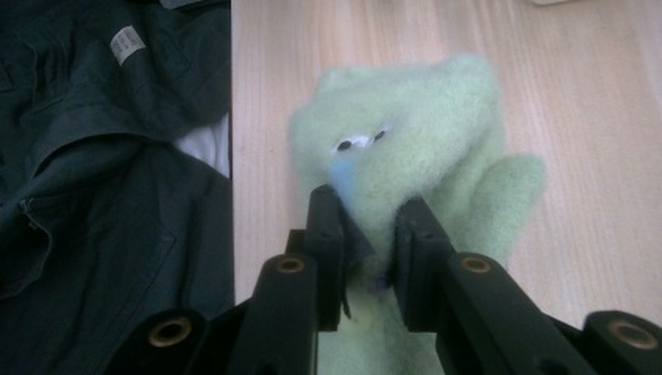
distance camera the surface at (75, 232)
roughly 0.235 m
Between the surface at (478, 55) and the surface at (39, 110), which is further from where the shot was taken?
the surface at (39, 110)
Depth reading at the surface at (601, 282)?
roughly 0.134 m
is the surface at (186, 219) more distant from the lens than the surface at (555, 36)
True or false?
true
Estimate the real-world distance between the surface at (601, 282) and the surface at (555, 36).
roughly 0.109 m
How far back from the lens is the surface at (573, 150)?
roughly 0.145 m
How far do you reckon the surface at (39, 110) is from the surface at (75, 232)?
roughly 0.095 m
